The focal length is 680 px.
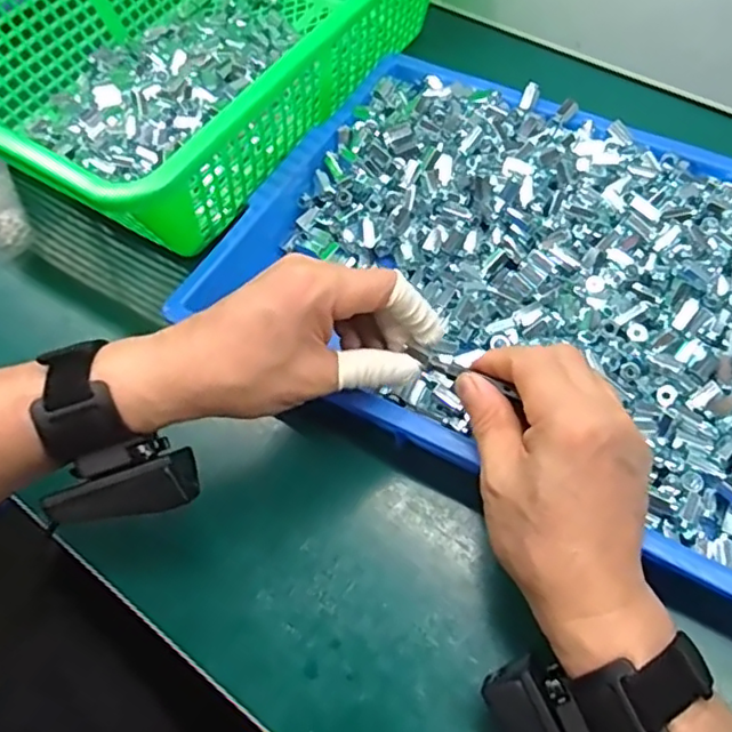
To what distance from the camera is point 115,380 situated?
0.336m

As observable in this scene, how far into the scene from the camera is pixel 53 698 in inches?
19.62

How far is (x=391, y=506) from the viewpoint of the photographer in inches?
16.23

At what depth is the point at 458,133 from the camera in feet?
1.581

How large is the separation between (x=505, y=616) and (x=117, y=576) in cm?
22.4

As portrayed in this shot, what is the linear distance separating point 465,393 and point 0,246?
0.413 meters

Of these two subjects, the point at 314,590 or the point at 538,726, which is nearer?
the point at 538,726

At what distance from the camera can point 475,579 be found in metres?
0.382

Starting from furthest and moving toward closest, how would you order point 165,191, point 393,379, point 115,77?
point 115,77 → point 165,191 → point 393,379

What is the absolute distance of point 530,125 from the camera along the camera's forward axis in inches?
18.85

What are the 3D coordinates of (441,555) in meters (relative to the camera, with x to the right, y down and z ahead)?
(0.044, 0.108, 0.392)

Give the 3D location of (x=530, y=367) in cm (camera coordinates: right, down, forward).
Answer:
(7.8, 0.0, 31.5)

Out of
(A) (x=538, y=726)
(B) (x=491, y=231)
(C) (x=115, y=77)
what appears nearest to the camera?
(A) (x=538, y=726)

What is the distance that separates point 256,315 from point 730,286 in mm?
288

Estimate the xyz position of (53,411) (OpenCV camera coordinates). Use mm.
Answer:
(-142, 20, 331)

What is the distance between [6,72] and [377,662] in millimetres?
547

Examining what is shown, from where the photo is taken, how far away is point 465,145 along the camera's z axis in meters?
0.473

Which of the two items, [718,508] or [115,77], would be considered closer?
[718,508]

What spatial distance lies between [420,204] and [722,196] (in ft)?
0.677

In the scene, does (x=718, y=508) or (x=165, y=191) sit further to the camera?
(x=165, y=191)

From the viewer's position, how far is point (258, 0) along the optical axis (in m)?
0.665

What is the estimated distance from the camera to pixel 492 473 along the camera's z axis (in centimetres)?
31.8

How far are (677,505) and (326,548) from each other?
200mm
